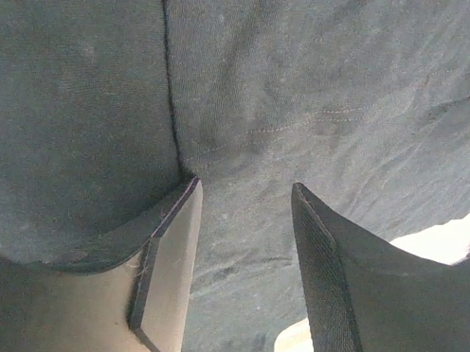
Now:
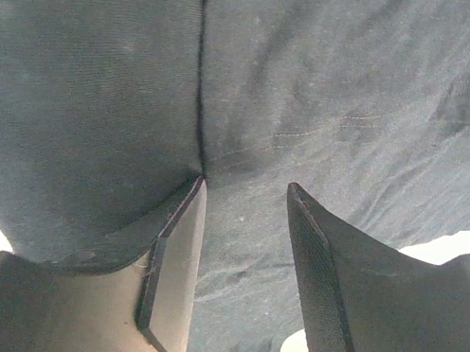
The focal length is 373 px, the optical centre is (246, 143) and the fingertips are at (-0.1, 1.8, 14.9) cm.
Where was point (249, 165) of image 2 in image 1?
[227, 162]
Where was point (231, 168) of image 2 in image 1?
[209, 167]
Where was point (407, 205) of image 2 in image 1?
[394, 196]
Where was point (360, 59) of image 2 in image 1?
[331, 53]
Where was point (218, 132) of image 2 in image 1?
[192, 131]
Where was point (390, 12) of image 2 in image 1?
[358, 6]
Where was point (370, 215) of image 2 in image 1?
[355, 206]
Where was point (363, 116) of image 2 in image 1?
[338, 110]
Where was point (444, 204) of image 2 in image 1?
[432, 194]
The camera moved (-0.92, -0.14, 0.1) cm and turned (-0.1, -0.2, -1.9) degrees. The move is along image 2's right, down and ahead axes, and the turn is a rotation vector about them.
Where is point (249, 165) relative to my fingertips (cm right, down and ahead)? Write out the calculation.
In image 1: (227, 162)
Lens distortion: small
With the camera's turn undone = (227, 162) rotated by (0.1, 0.2, 1.9) degrees = (228, 161)
Parallax in x = 228 − 249 = -21 px
Pixels from centre = 228 − 246 = -18 px
Depth = (focal length × move right − pixels from centre × move ahead) / parallax = (373 × (-0.92) − (-18) × 0.1) / (-21) = (-343.16 − (-1.8)) / (-21) = -341.36 / (-21) = 16.3 cm
Right of the camera = (x − centre x) × depth / focal length = (249 − 246) × 16.3 / 373 = 0.1 cm
Down from the camera = (y − centre y) × depth / focal length = (165 − 143) × 16.3 / 373 = 1.0 cm
From the fingertips = (right, down, depth) − fingertips = (0.1, 1.0, 16.3) − (-0.1, 1.8, 14.9) = (0.2, -0.8, 1.4) cm
Would closing now pinch that exact spot? maybe
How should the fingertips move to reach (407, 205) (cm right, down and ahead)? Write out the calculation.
In image 1: (394, 196)
Lens distortion: small, but the shift is too small to rely on once the turn is undone
Estimated depth ≈ 27.4 cm
Right of the camera ≈ 12.0 cm
Down from the camera ≈ 4.6 cm
From the fingertips = (right, down, depth) − fingertips = (12.0, 4.6, 27.4) − (-0.1, 1.8, 14.9) = (12.1, 2.8, 12.5) cm
Would closing now pinch that exact spot? no
